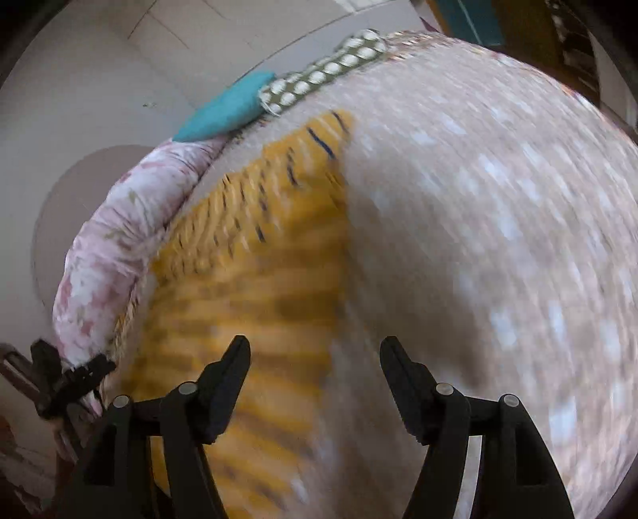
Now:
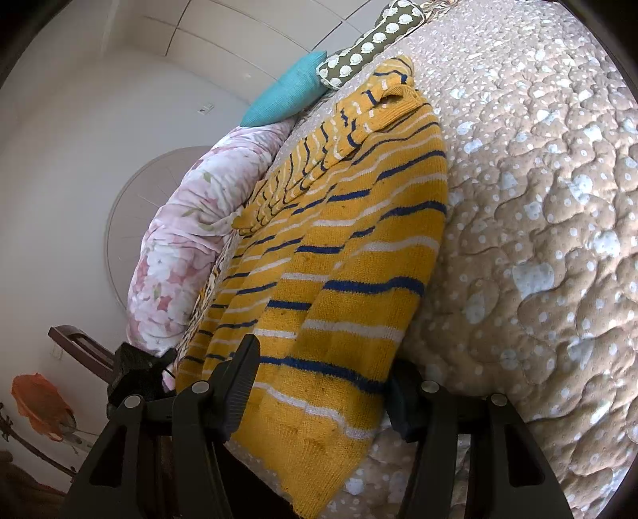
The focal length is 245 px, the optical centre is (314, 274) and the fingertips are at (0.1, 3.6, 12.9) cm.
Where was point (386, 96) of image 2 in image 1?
[306, 178]
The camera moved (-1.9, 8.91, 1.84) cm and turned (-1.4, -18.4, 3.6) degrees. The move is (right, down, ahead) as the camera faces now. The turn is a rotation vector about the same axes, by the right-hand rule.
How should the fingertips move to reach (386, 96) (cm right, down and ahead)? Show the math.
Match in image 1: (306, 178)
Lens distortion: too large to triangulate
Depth by eye: about 21.2 cm
Right of the camera: about 8.0 cm
Down from the camera: about -19.9 cm
Offset = (right, down, depth) - fingertips = (8.0, -19.9, 21.2) - (0.1, 3.6, 12.9) = (7.9, -23.5, 8.3) cm
If I closed now, would that point be between the fingertips? no
